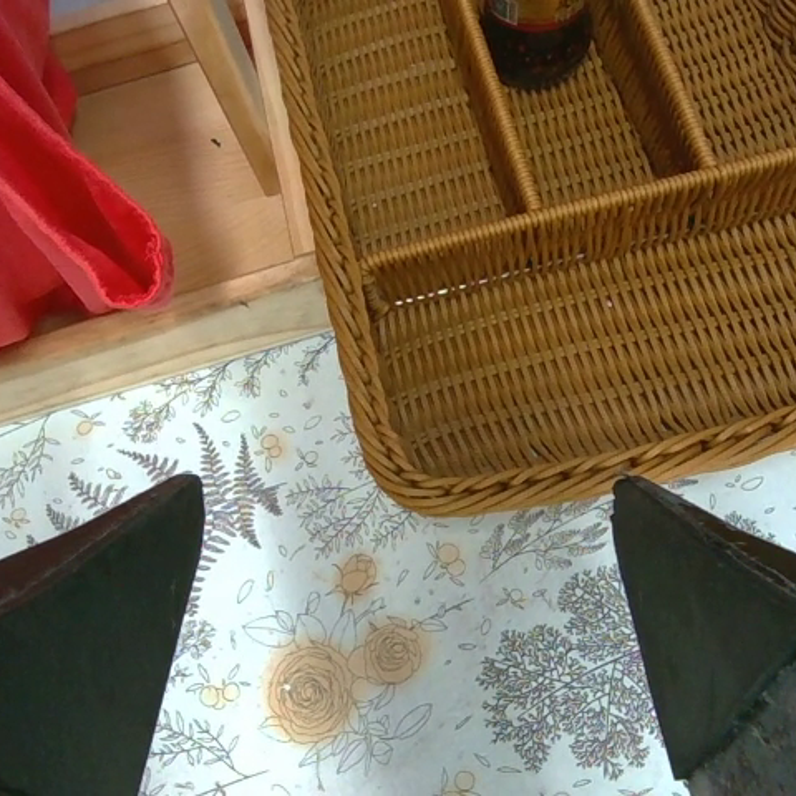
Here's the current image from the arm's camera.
Question: How far do the arm's fingertips sit from the wicker basket near [684, 261]? A rough figure will do.
Answer: 28 centimeters

Question: Should the TCP slide left or right to align with the small bottle near [523, 50]?
Answer: Right

Question: How far ahead of your fingertips is the small bottle near [523, 50], counting only the way the gripper faces? A rough figure will do.
Answer: 32 centimeters

